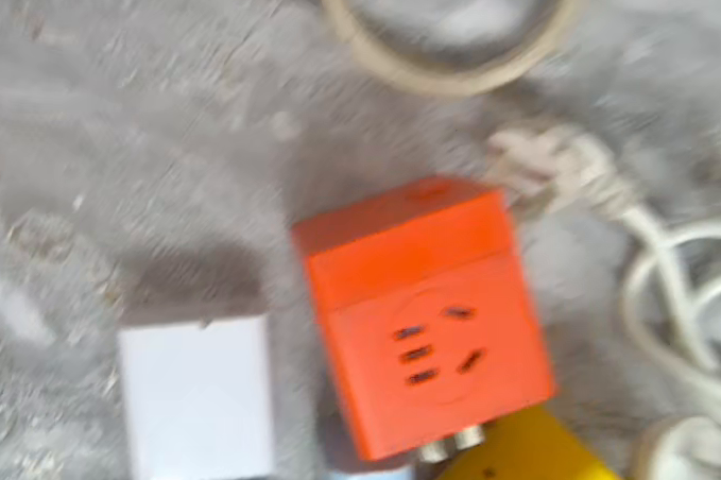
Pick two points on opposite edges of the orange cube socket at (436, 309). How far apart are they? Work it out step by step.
Physical span ≈ 5.8 cm
Endpoints: (324, 340), (525, 285)
Apparent span = √((525 - 324)² + (340 - 285)²) = 208 px
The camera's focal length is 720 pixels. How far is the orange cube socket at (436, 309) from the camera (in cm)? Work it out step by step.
Distance = focal length × physical span / apparent span = 720 × 5.8 / 208 = 20.1 cm
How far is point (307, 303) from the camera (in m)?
0.259
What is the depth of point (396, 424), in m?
0.203
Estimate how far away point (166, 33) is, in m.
0.248
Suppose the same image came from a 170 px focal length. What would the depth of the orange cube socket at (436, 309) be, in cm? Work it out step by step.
Distance = focal length × physical span / apparent span = 170 × 5.8 / 208 = 4.7 cm
